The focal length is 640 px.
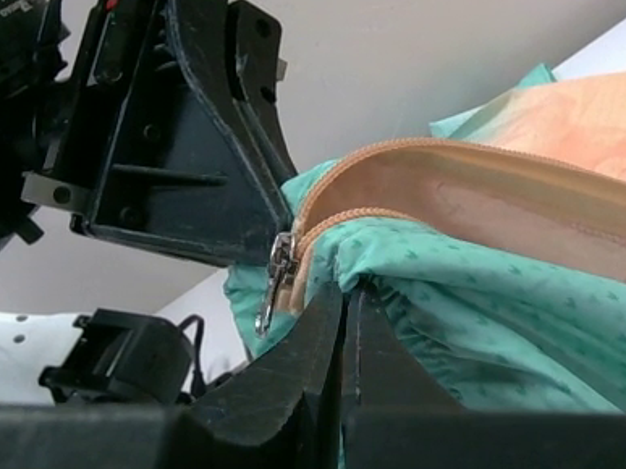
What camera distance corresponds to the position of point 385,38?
0.683 meters

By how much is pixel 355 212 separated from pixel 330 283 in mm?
19

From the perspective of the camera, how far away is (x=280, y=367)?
0.310 ft

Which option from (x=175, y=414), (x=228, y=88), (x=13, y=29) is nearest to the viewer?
(x=175, y=414)

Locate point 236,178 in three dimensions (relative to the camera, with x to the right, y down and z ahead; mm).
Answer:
(-23, -17, 196)

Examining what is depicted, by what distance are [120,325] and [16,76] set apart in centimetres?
20.3

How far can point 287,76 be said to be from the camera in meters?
0.682

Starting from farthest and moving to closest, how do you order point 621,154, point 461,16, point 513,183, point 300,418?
point 461,16
point 621,154
point 513,183
point 300,418

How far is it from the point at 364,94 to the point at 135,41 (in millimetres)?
496

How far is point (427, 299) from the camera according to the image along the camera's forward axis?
135mm

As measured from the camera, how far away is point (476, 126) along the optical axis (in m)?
0.657

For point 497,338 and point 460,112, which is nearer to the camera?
point 497,338

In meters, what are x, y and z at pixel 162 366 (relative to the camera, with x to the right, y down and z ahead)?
(-0.097, 0.086, 0.428)

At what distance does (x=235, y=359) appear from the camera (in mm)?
588

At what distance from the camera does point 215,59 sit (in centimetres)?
22.4

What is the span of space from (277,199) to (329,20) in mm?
531

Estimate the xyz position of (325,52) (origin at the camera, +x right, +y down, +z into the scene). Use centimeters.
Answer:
(1.4, -19.5, 67.8)

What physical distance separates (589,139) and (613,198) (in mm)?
373

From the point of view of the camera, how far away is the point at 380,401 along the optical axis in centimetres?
8.0

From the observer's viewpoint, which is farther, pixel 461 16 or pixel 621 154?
pixel 461 16

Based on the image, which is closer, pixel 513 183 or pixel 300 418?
pixel 300 418

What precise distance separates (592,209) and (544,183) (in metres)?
0.021

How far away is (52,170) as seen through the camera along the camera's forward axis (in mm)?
225
